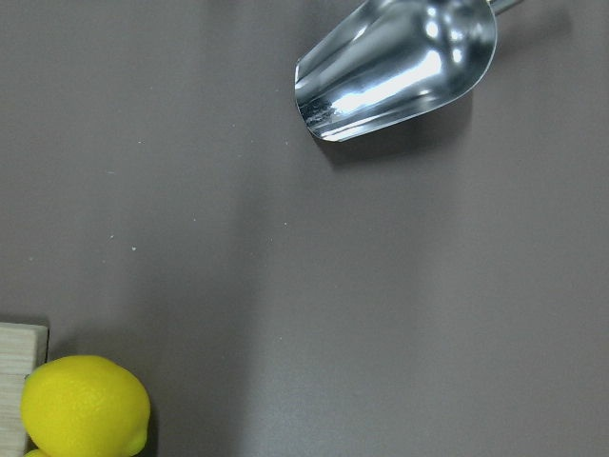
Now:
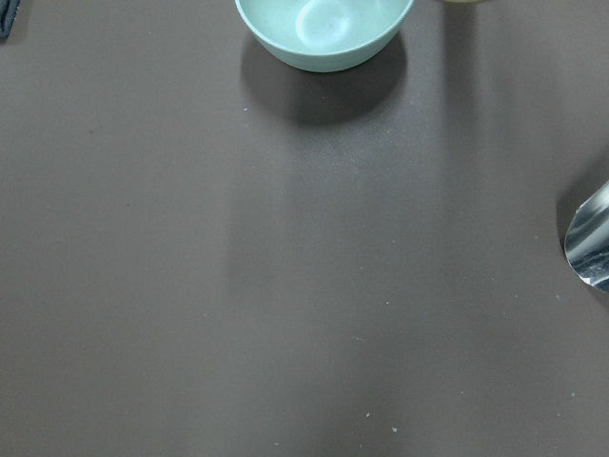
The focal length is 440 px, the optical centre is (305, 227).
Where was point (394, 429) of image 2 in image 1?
[133, 248]
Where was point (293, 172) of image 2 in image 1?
[64, 18]
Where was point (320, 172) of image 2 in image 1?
[89, 19]
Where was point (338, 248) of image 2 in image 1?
[100, 91]
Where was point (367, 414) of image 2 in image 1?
[111, 236]
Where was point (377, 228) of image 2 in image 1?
[137, 75]
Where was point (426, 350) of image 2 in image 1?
[168, 184]
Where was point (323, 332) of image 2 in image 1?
[79, 166]
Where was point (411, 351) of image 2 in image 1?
[155, 185]
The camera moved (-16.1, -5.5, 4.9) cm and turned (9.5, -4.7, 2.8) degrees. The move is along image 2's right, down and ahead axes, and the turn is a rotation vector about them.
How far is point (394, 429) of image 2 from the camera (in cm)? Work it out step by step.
Same point in image 1: (133, 248)
Lens distortion: small
Without the rotation = (133, 248) rotated by (-9.5, 4.7, -2.8) degrees = (173, 328)
Disparity in x = 173 − 394 = -221 px
Pixels from centre = 173 − 305 = -132 px
Depth = (focal length × move right − pixels from centre × move ahead) / disparity = (440 × (-16.1) − (-132) × 4.9) / (-221) = (-7084 − (-646.8)) / (-221) = -6437.2 / (-221) = 29.1 cm
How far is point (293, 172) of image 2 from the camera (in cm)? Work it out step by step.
Same point in image 1: (64, 18)
Lens distortion: small
Without the rotation = (64, 18) rotated by (-9.5, 4.7, -2.8) degrees = (114, 118)
Disparity in x = 114 − 293 = -179 px
Pixels from centre = 114 − 305 = -191 px
Depth = (focal length × move right − pixels from centre × move ahead) / disparity = (440 × (-16.1) − (-191) × 4.9) / (-179) = (-7084 − (-935.9)) / (-179) = -6148.1 / (-179) = 34.3 cm
